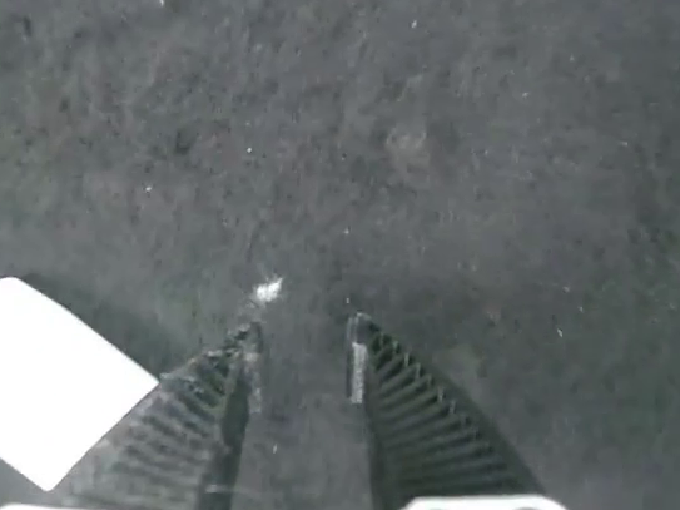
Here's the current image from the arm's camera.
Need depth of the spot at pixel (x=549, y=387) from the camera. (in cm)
15.9 centimetres.
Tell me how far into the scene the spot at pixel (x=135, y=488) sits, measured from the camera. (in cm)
8.2 centimetres.
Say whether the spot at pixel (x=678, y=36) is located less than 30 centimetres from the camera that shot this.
Yes.
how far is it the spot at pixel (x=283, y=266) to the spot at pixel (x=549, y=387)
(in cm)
8.0 centimetres.
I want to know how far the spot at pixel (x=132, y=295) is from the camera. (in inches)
5.5 inches.
